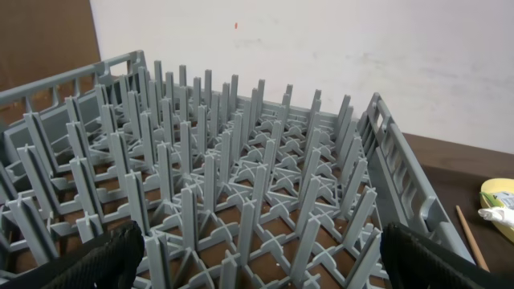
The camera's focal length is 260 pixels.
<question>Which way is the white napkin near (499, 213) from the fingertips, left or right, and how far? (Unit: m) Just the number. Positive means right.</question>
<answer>0.300</answer>
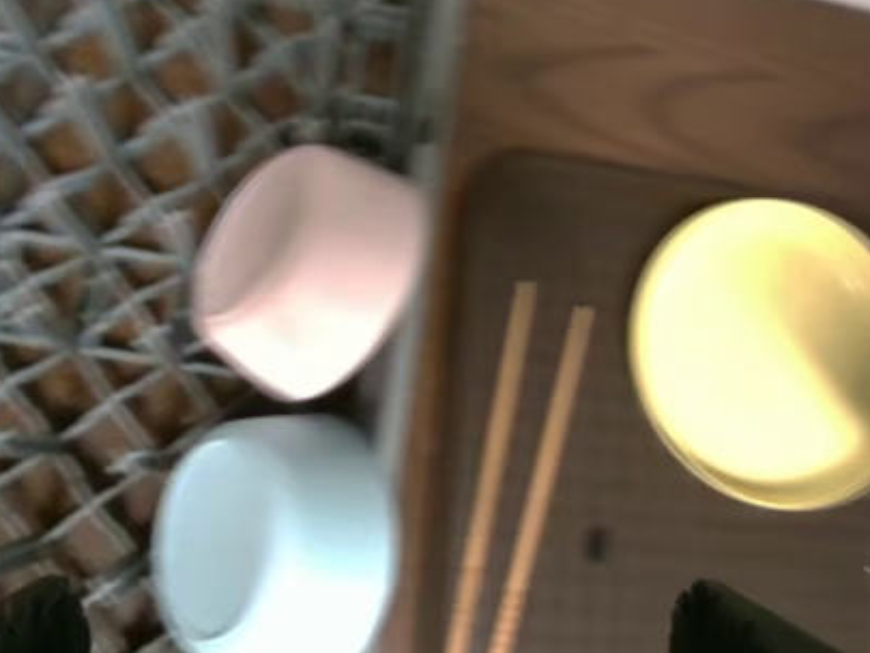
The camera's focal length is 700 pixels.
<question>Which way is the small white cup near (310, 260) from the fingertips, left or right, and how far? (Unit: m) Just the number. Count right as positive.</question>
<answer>-0.023</answer>
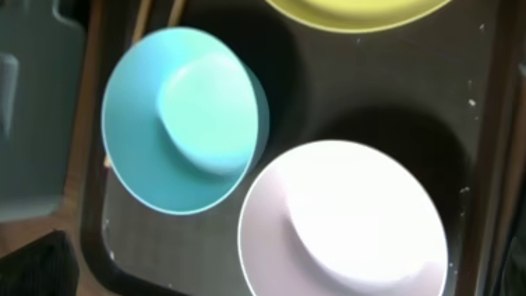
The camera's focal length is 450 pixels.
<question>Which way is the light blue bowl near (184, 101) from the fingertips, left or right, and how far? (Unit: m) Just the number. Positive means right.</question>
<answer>-0.077</answer>
